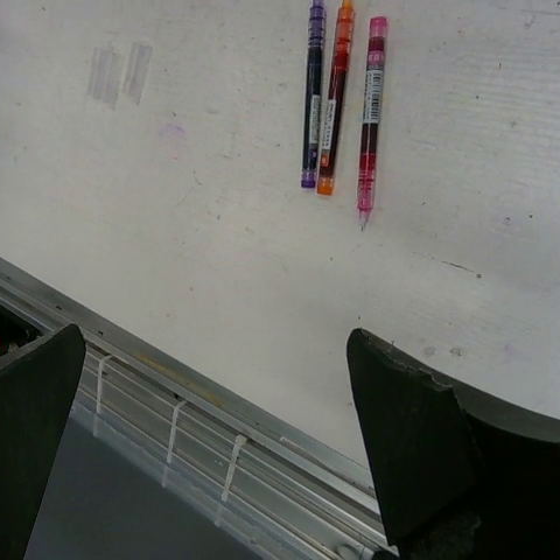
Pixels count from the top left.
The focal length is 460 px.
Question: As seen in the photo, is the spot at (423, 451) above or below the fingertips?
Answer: Below

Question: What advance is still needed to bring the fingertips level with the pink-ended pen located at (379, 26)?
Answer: 20.0 cm

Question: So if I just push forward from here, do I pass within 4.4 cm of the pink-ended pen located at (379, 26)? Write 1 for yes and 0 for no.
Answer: 0

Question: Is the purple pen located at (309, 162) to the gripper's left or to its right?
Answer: Right

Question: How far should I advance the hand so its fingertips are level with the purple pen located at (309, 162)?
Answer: 16.9 cm

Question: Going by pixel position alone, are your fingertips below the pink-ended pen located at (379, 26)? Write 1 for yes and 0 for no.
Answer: 1

